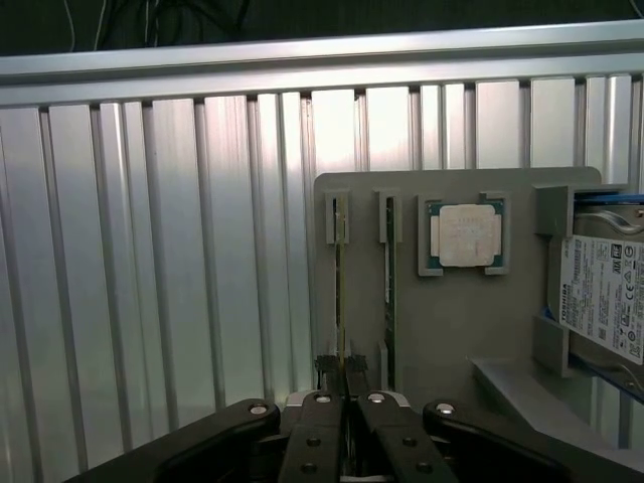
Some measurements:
Need to know how much deeper the ribbed metal table at pixel x=181, y=252 is than the labelled hard drive at pixel x=604, y=298. (in m) Answer in a sentence.
The ribbed metal table at pixel x=181, y=252 sits 0.085 m further back.
Along the viewing direction, how far away is the grey holder at pixel x=453, y=332, in m? Answer in a sentence.
I'd say 0.294 m.
camera-to-pixel x=104, y=360 minus camera-to-square silver processor at pixel x=468, y=234, in m? Tell me briefly.
0.042 m, approximately.
Report the depth value at pixel x=49, y=275. (in m) Answer in a sentence.
I'd estimate 0.312 m.
Has pixel x=238, y=43 got more than 0.7 m of space between it and the camera?
Nope
Guess how far pixel x=235, y=289 is from the lens. (in m) Tell me briefly.
About 0.308 m.
